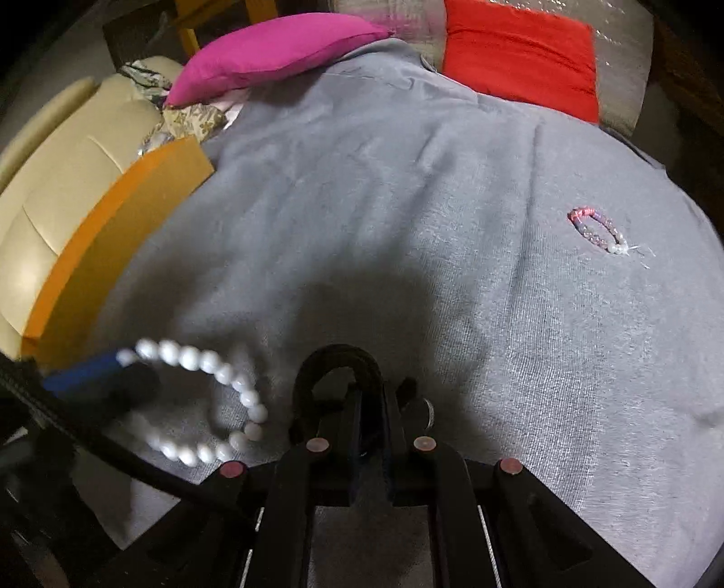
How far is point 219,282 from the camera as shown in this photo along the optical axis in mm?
185

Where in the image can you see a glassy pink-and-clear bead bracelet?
(597, 231)

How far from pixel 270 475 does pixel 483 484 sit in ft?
0.20

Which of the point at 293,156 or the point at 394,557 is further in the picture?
the point at 293,156

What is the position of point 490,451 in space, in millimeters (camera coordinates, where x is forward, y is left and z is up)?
(106, -55, -59)

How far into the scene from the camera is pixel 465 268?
0.15 metres

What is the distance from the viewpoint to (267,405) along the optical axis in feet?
0.44

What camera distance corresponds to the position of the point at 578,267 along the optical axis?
144 millimetres

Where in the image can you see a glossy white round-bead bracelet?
(217, 398)

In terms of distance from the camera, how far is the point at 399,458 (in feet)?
0.24

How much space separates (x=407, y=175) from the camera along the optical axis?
0.21 metres

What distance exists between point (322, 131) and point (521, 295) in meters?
0.30

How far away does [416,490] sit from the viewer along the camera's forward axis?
64mm

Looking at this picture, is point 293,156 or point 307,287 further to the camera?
point 293,156

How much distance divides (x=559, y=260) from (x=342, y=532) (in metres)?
0.20

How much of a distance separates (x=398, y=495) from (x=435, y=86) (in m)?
0.52

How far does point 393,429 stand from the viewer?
9.0cm

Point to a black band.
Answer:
(337, 362)

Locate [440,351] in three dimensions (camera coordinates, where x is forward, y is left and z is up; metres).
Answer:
(0.133, -0.036, -0.016)

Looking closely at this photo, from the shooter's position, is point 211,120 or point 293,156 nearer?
point 293,156
